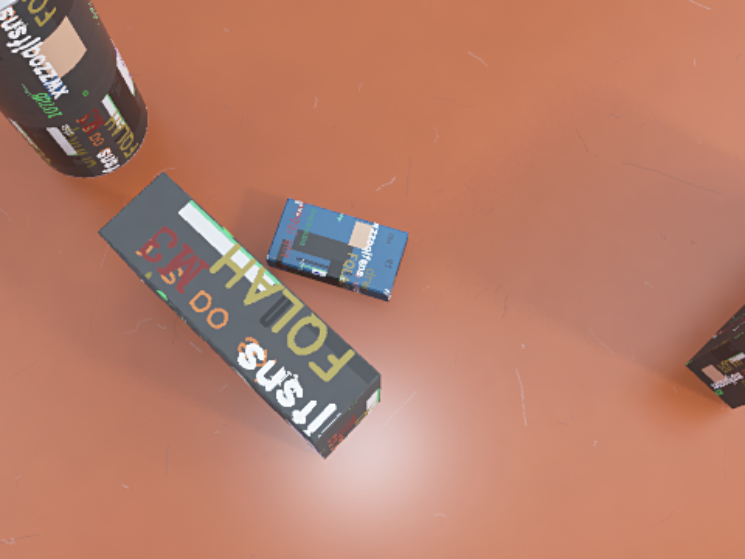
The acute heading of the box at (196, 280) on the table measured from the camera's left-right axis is 43°.
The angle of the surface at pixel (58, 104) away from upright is 0°.
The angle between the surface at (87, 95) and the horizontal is 90°.
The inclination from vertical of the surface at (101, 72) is 0°.
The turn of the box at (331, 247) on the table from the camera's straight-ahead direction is 72°.
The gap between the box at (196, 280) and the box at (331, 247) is 0.9cm.
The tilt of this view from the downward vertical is 16°.
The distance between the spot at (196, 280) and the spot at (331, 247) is 7.6cm.
